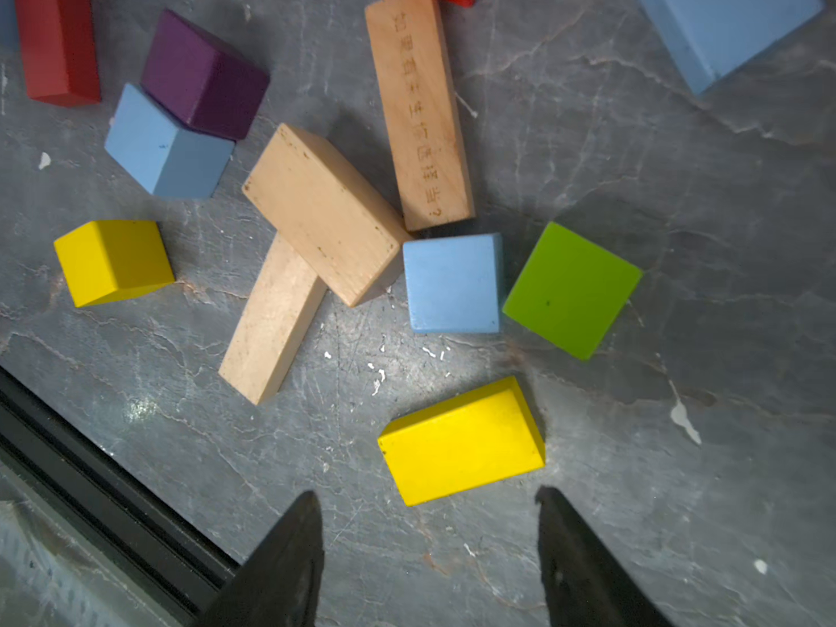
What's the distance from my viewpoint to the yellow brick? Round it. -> approx. 15 centimetres
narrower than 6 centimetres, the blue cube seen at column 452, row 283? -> yes
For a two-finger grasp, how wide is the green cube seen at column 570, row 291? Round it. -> approx. 3 centimetres
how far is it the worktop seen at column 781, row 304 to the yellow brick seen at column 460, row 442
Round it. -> approx. 12 centimetres
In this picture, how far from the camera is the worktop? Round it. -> approx. 12 centimetres
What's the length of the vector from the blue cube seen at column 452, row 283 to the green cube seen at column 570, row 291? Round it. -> approx. 4 centimetres
